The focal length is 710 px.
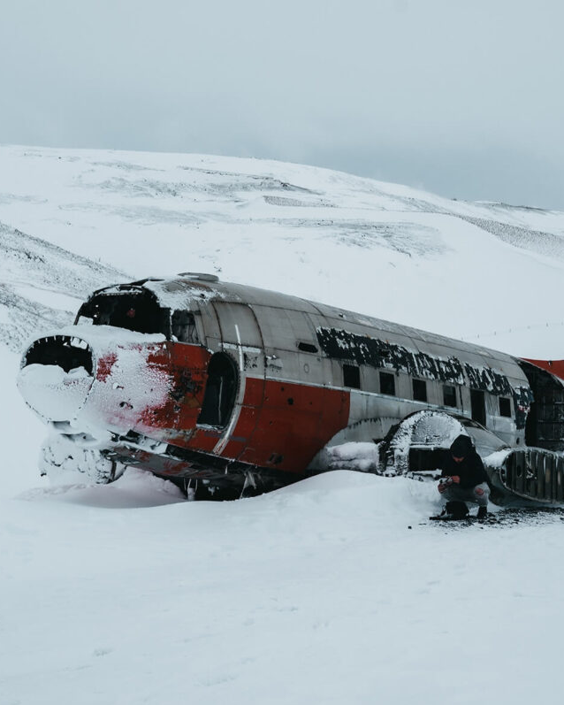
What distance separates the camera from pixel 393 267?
178 feet

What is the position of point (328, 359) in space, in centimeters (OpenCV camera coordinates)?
(88, 13, 1346)

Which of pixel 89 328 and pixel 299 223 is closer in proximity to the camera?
pixel 89 328

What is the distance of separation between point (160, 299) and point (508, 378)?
1018 cm

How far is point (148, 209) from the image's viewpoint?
219ft

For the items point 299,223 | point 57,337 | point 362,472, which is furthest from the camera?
point 299,223

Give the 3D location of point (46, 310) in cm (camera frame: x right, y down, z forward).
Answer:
(-902, -163, 2740)

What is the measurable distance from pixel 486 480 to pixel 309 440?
326 centimetres

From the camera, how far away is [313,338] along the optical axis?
528 inches

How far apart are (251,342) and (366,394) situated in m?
2.93

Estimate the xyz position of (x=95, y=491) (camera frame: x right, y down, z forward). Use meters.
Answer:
(-3.27, 2.44, 12.64)

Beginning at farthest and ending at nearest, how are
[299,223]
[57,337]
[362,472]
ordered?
[299,223] → [362,472] → [57,337]

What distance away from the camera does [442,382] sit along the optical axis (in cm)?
1580

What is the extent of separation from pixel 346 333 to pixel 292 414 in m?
2.35

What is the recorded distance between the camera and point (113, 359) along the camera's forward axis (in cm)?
1081

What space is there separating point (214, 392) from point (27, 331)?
1502cm

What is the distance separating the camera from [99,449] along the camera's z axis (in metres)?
11.2

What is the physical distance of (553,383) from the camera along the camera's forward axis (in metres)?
19.4

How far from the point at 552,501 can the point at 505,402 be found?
10.6 feet

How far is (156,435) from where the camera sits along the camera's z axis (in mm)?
11138

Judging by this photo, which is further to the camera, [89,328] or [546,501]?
[546,501]

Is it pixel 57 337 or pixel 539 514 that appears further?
pixel 539 514

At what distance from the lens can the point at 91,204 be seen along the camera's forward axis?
65966 mm
